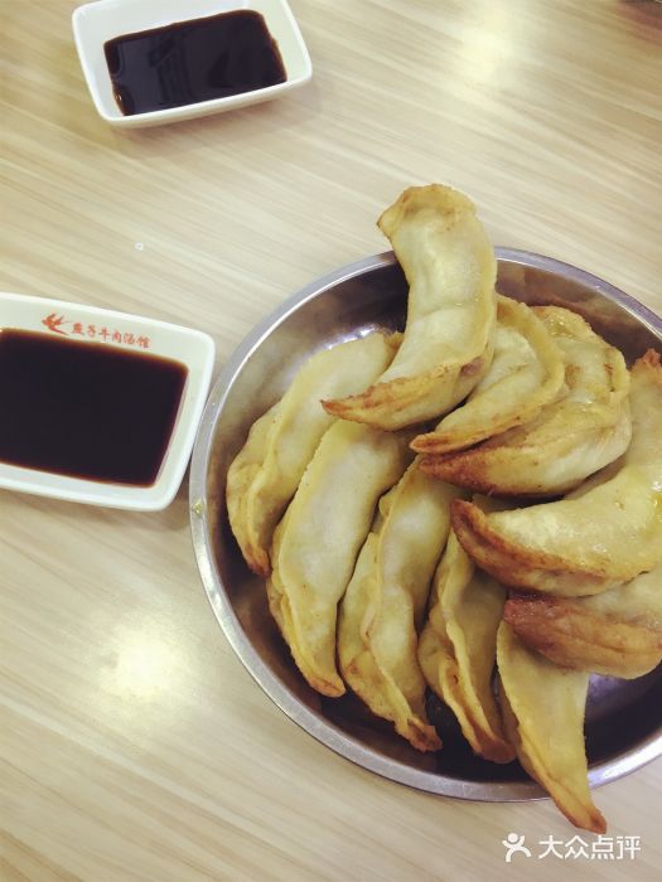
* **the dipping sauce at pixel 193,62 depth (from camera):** 18 in
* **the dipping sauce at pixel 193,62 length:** 3 in
